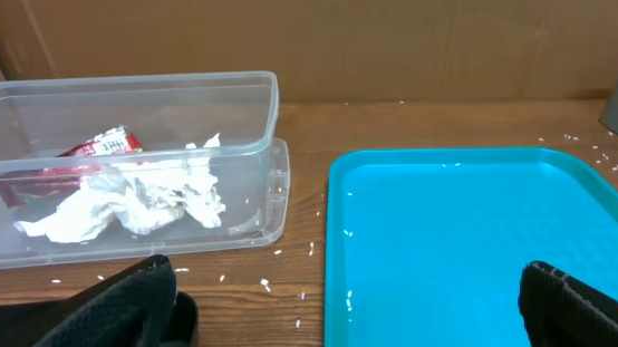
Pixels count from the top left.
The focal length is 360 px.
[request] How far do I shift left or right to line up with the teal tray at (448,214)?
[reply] Right: 4.0 inches
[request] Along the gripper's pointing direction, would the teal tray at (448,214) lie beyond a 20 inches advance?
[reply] No
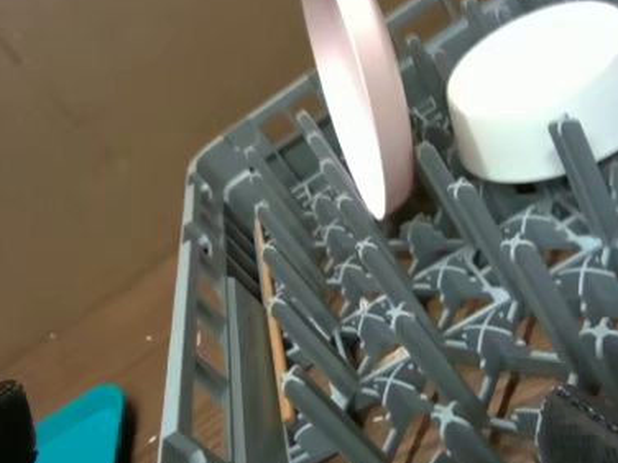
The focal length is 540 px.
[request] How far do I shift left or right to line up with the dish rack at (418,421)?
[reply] Right: 2.7 inches
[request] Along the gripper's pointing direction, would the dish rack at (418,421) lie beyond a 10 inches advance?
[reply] No
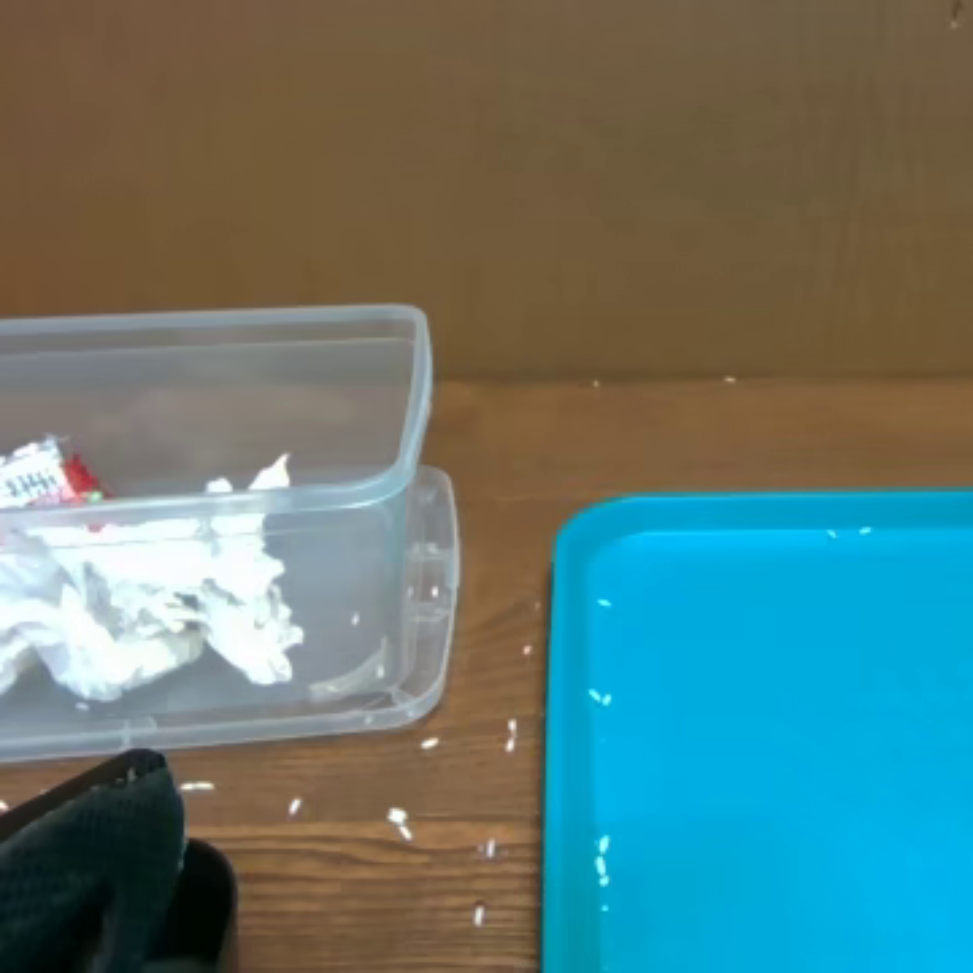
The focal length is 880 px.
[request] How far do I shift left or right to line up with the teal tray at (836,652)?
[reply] Right: 3.9 inches
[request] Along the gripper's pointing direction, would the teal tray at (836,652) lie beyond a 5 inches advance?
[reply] Yes
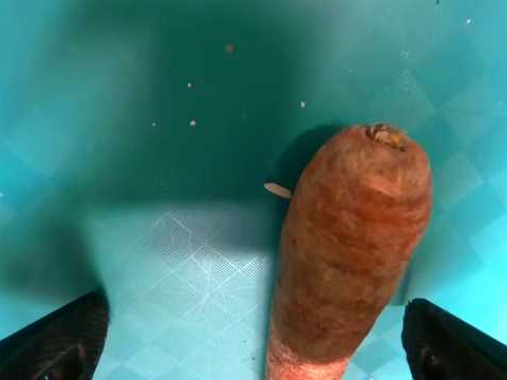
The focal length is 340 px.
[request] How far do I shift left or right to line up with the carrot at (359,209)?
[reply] Right: 0.7 inches
